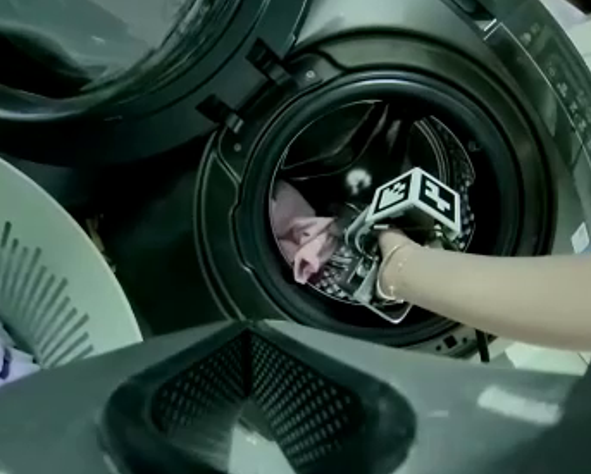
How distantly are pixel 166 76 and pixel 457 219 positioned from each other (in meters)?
0.34

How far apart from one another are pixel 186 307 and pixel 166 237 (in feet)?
0.42

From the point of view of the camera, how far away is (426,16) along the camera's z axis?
23.1 centimetres

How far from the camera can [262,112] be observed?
314 millimetres

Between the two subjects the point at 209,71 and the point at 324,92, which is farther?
the point at 324,92

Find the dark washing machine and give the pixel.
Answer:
[552, 76]

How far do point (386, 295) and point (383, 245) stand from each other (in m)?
0.06

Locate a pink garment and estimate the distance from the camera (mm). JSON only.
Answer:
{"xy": [297, 240], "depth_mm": 439}

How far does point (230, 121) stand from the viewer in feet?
0.94

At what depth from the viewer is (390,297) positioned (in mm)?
293

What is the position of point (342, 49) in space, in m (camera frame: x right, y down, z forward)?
(0.065, -0.223, 0.267)

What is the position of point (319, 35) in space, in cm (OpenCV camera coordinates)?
(3.9, -24.1, 26.0)

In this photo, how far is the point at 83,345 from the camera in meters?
0.20

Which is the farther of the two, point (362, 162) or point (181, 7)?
point (362, 162)

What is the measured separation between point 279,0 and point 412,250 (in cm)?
28.1

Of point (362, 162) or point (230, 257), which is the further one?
point (362, 162)

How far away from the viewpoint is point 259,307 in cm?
41.0

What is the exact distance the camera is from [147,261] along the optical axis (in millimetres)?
424

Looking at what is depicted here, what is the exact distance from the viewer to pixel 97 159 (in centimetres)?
24.5
